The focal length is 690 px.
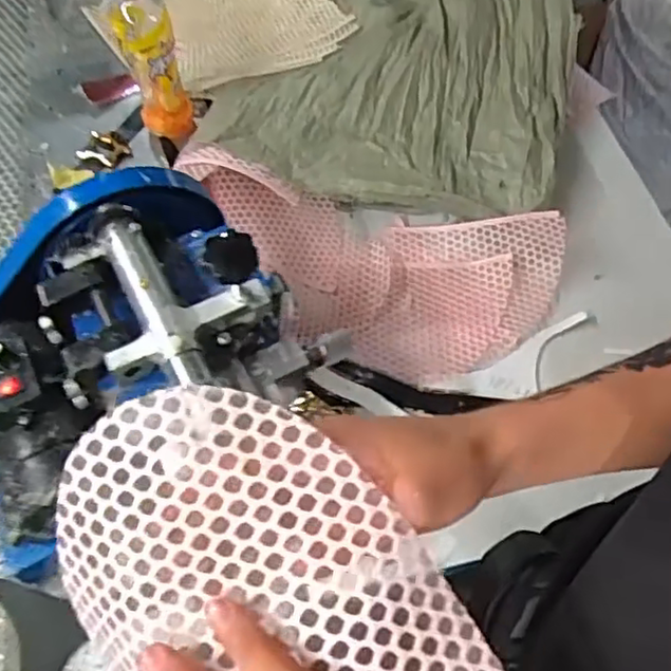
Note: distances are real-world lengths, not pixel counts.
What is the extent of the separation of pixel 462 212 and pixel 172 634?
62.2cm

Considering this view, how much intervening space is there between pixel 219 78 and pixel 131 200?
0.437m

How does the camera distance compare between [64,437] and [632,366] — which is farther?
[64,437]

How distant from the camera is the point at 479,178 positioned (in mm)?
835

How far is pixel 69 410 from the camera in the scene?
54.2cm

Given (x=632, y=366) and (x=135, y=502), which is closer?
(x=135, y=502)

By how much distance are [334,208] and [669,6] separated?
99.4 centimetres

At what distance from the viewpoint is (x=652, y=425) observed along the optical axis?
0.360 meters

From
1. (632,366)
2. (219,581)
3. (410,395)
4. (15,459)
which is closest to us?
(219,581)

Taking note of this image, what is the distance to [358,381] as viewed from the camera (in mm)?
724

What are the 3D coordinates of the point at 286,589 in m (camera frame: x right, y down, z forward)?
(-0.019, 0.101, 0.280)

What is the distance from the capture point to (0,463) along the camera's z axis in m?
0.534

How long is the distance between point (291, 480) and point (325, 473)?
0.048 feet

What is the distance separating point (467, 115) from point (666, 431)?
1.943ft

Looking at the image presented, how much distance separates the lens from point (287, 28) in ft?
3.063

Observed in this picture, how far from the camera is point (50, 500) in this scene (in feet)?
1.709

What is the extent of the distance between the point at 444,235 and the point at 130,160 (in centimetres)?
41.6

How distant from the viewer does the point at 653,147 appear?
5.264 feet

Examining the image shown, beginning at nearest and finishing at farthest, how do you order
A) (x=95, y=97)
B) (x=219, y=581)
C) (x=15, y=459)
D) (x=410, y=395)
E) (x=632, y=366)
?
(x=219, y=581), (x=632, y=366), (x=15, y=459), (x=410, y=395), (x=95, y=97)

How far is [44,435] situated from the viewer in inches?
21.05

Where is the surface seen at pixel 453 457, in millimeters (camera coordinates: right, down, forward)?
(54, 55, 314)

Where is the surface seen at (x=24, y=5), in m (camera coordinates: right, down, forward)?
(-0.481, -0.511, 1.051)

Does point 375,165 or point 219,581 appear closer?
point 219,581
